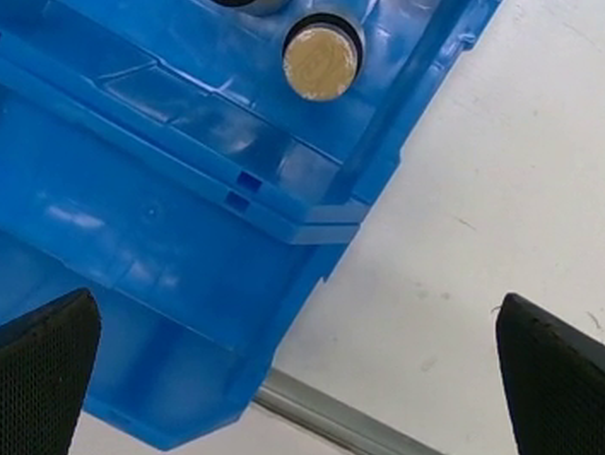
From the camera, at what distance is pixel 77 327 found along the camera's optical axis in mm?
140

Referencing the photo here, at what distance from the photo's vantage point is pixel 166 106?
0.335 meters

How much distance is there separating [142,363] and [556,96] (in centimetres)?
29.8

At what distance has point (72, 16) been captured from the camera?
392mm

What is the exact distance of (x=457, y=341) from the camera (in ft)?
1.494

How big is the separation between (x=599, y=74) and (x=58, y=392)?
1.215 feet

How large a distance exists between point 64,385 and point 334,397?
36.1 cm

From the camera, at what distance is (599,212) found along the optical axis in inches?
16.62

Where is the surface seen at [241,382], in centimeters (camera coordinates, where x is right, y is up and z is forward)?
(-3.7, -9.6, 41.6)

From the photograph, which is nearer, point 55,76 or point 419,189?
point 55,76

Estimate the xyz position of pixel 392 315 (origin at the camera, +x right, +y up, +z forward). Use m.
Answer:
(0.061, -0.060, 0.453)

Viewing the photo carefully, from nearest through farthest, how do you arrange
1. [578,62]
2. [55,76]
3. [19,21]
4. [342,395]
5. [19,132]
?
[55,76]
[19,21]
[578,62]
[19,132]
[342,395]

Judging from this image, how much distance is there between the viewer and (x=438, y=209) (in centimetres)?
42.8

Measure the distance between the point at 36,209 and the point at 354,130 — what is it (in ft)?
0.701

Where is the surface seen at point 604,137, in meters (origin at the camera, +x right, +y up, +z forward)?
(0.187, 0.056, 0.407)

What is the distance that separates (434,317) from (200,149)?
21.7 centimetres

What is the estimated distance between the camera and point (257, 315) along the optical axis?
45.1cm

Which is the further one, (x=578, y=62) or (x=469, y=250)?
(x=469, y=250)

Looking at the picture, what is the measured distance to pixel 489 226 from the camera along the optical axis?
42.9 cm

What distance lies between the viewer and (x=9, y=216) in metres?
0.445

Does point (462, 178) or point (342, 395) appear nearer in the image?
point (462, 178)

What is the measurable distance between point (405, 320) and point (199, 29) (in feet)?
0.754

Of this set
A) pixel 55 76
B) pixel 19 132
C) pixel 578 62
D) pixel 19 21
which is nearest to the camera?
pixel 55 76
